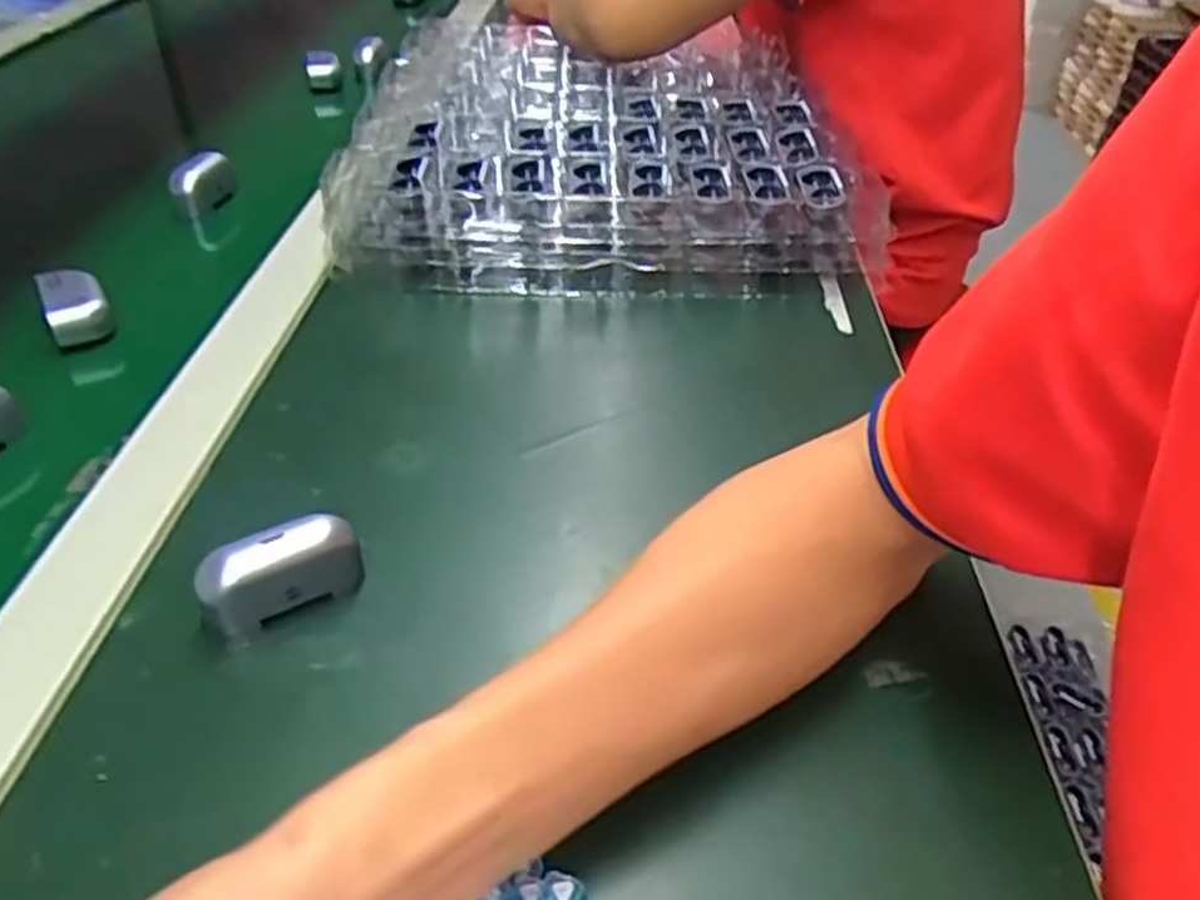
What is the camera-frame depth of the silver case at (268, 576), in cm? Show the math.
Opposite edges: (201, 607), (357, 538)
Physical size across the view ≈ 6.6 cm
Apparent size = √((357 − 201)² + (607 − 538)²) = 171 px
Focal length ≈ 920 px
Depth = focal length × physical size / apparent size = 920 × 6.6 / 171 = 35.5 cm
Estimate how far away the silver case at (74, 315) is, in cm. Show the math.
Opposite edges: (62, 268), (83, 347)
Physical size across the view ≈ 4.6 cm
Apparent size = √((83 − 62)² + (347 − 268)²) = 82 px
Depth = focal length × physical size / apparent size = 920 × 4.6 / 82 = 51.6 cm
